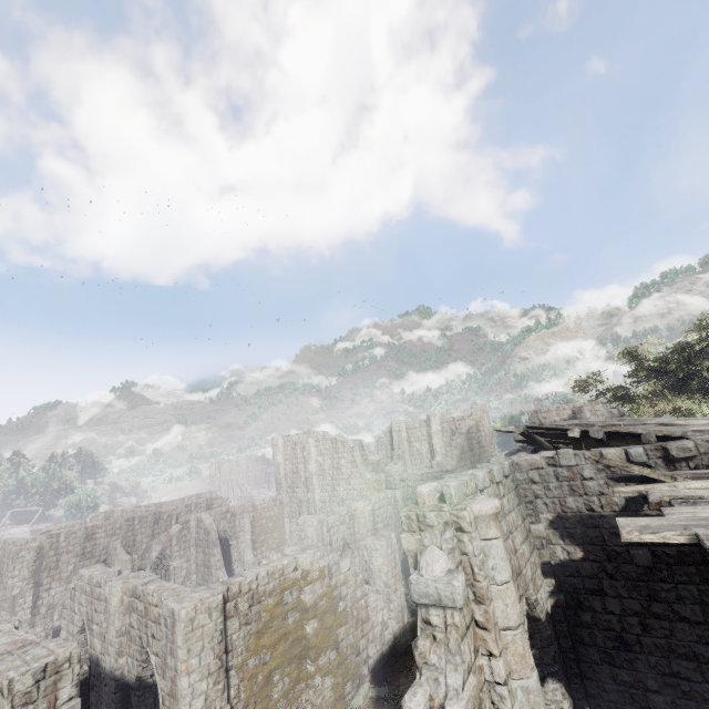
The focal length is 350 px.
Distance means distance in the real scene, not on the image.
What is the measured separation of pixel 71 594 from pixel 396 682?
15.9m

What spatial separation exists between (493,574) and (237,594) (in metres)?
9.73

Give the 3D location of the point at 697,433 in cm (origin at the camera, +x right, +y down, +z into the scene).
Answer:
(893, 206, 923)

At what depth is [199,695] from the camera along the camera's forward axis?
33.2 ft

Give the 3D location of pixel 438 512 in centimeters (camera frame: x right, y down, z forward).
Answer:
(147, 277, 622)

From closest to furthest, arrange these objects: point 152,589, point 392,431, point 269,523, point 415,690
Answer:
1. point 415,690
2. point 152,589
3. point 269,523
4. point 392,431

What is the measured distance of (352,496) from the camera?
105 feet

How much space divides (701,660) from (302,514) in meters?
31.7

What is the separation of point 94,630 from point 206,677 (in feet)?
28.0

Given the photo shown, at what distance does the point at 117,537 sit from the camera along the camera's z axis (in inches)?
1125

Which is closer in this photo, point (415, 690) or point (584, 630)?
point (415, 690)

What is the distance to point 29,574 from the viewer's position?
942 inches

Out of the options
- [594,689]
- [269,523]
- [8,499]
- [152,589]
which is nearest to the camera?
[594,689]

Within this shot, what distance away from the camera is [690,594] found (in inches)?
335

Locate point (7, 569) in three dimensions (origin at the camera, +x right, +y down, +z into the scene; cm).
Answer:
(-2318, 1438, 2366)

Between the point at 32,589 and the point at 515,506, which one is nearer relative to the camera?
the point at 515,506

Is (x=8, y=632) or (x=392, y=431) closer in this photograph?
(x=8, y=632)

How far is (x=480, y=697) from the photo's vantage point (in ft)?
16.7

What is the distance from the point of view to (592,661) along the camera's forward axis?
945 centimetres

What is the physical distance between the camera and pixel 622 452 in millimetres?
9500

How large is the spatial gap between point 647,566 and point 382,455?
3338 cm

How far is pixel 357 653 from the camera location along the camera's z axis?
50.0 ft

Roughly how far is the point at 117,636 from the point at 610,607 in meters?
16.2
